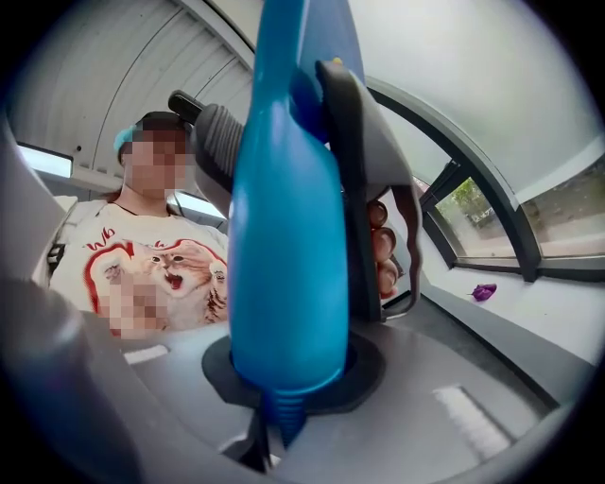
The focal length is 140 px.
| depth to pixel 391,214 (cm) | 131.0 |
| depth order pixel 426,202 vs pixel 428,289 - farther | pixel 428,289 |
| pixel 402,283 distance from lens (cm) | 202.5 |
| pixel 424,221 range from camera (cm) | 113.5 |
